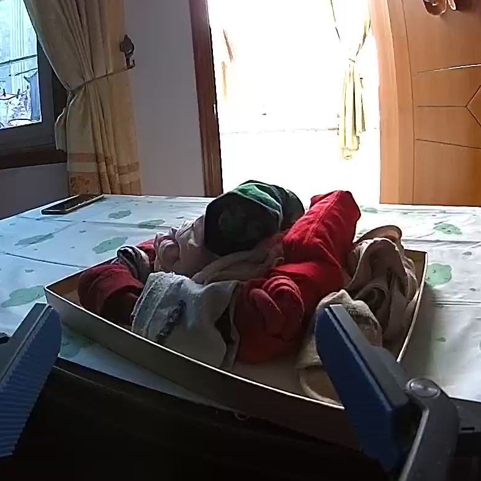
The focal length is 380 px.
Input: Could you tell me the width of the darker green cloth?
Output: Somewhere near 52 mm.
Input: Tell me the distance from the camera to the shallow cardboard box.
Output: 193 mm or so.
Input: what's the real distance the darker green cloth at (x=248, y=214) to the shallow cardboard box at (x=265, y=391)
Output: About 165 mm.
